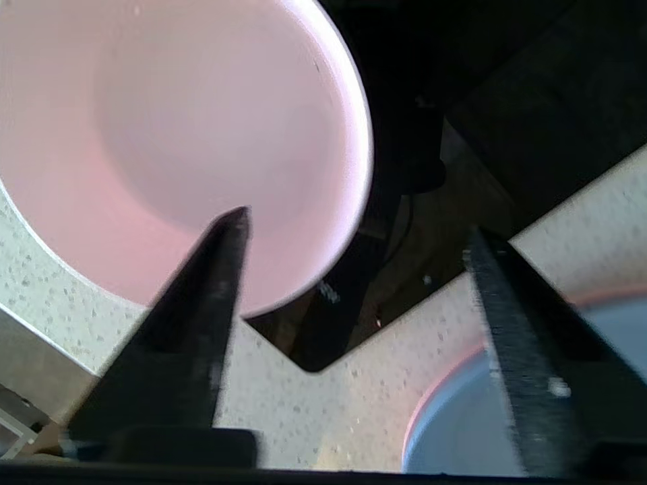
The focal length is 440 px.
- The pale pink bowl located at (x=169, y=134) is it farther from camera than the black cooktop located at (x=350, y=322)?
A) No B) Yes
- A)
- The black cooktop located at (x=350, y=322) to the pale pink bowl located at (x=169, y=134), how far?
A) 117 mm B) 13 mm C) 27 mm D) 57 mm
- A)
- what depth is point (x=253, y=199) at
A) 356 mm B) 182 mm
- B)
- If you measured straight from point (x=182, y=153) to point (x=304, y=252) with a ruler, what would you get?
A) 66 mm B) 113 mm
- A)
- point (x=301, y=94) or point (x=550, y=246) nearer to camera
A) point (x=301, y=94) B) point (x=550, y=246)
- A)
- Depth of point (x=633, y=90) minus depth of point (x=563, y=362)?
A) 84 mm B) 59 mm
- A)
